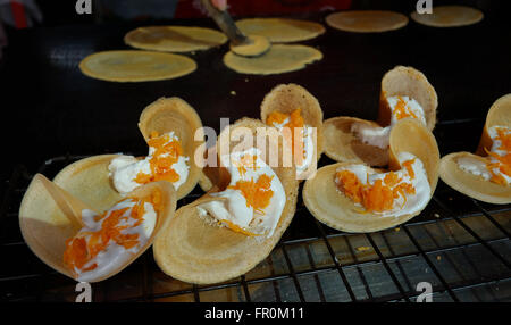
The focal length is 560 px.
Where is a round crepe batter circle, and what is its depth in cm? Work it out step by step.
Position in the image: (135, 66)
Endpoints: (80, 66), (195, 66)
Size in pixels = 195 - 80 = 115 px
True size ≈ 8.8 cm
Depth = focal length × true size / size in pixels = 560 × 8.8 / 115 = 42.9 cm
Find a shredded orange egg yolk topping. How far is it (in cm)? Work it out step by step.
Position in the image: (108, 233)
Endpoints: (65, 264), (160, 194)
Size in pixels = √((160 - 65)² + (264 - 194)²) = 118 px
True size ≈ 5.5 cm
Depth = focal length × true size / size in pixels = 560 × 5.5 / 118 = 26.1 cm
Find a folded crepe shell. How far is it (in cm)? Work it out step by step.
Position in the image: (216, 242)
Endpoints: (170, 275), (294, 173)
Size in pixels = √((294 - 170)² + (275 - 173)²) = 161 px
True size ≈ 7.6 cm
Depth = focal length × true size / size in pixels = 560 × 7.6 / 161 = 26.4 cm
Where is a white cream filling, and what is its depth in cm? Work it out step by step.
Position in the image: (402, 174)
Endpoints: (337, 168), (429, 196)
Size in pixels = √((429 - 337)² + (196 - 168)²) = 96 px
True size ≈ 5.0 cm
Depth = focal length × true size / size in pixels = 560 × 5.0 / 96 = 29.2 cm
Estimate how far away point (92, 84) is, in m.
0.40
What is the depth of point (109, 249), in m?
0.26
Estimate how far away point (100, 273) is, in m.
0.25
